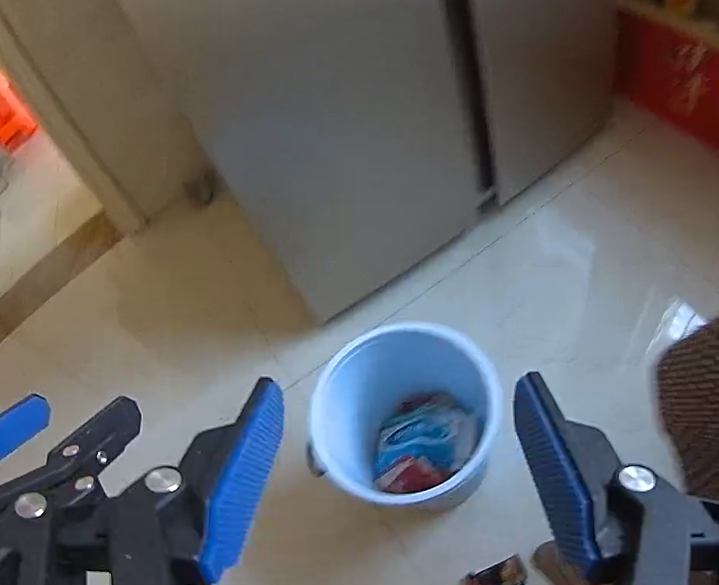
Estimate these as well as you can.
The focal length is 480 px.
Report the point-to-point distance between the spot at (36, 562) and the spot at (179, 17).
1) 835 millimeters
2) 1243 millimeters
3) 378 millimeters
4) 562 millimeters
4) 562 millimeters
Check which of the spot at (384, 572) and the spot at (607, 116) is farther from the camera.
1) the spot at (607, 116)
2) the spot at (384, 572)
1) the spot at (607, 116)
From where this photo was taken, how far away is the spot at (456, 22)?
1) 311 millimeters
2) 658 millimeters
2) 658 millimeters
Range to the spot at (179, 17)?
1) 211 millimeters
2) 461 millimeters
2) 461 millimeters
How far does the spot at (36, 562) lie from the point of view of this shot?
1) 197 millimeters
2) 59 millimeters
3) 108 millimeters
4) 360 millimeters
2) 59 millimeters
